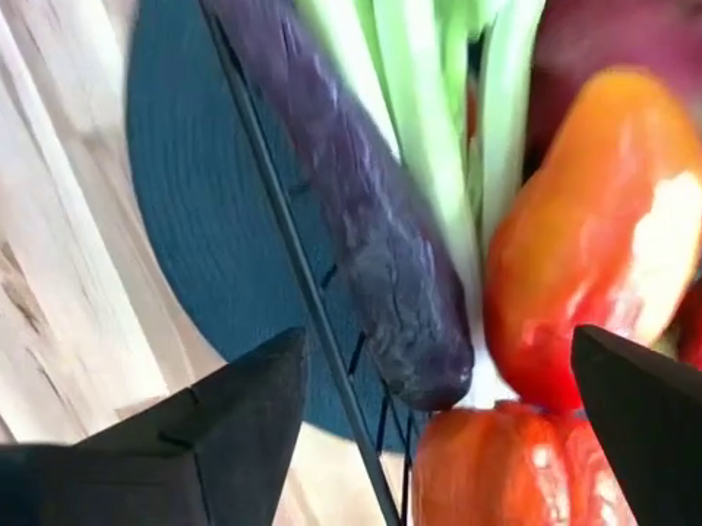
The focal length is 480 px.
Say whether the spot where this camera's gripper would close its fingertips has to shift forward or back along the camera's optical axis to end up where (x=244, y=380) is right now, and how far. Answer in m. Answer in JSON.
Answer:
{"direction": "back", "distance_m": 0.029}

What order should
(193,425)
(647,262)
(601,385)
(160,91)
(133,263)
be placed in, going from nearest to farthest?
(193,425), (601,385), (647,262), (160,91), (133,263)

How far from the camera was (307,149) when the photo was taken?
127 millimetres

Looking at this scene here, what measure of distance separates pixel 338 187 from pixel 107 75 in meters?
0.174

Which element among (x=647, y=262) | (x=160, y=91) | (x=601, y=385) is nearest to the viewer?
(x=601, y=385)

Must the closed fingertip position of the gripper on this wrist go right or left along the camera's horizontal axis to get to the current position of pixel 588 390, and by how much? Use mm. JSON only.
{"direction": "right", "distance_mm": 26}

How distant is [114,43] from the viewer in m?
0.239

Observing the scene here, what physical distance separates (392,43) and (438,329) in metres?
0.085

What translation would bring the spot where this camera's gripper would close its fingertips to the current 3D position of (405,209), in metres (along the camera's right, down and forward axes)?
(-0.007, -0.034, 0.029)

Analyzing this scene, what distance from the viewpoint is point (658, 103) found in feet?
0.445

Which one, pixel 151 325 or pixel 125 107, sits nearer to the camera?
pixel 125 107

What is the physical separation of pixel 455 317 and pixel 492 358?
0.076ft

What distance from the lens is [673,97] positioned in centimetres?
14.3

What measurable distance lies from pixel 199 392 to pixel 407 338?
8.5 centimetres

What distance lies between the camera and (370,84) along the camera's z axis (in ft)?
0.422

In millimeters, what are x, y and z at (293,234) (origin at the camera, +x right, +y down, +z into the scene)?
(-30, -15, 258)

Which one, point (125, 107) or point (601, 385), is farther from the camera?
point (125, 107)

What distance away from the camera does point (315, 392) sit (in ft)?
0.926

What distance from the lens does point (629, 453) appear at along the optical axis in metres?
0.080

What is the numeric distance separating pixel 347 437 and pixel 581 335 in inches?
8.60

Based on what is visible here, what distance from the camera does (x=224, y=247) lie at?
0.259 meters

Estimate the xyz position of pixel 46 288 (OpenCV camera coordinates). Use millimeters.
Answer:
(-158, 13, 265)

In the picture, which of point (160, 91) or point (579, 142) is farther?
point (160, 91)

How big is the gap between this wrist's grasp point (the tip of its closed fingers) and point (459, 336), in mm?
48

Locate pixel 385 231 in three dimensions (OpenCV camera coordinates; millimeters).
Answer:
(10, -9, 136)

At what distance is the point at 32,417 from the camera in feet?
0.923
